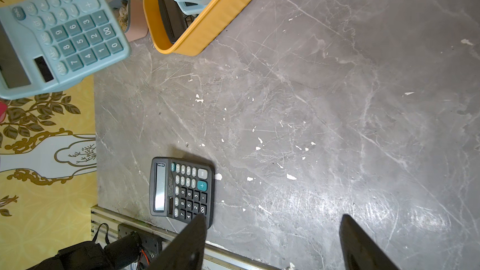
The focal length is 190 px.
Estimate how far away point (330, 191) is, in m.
0.266
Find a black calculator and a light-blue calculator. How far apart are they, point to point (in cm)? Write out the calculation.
Black calculator: pixel (181, 180), depth ≈ 38.6 cm
Light-blue calculator: pixel (61, 37), depth ≈ 25.4 cm
Difference across the image ≈ 24.5 cm
Depth difference = 38.6 - 25.4 = 13.2 cm
Distance = √(difference across the image² + depth difference²) = √(24.5² + 13.2²) = 27.8 cm
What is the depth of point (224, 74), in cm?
36.2
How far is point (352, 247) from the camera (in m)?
0.081
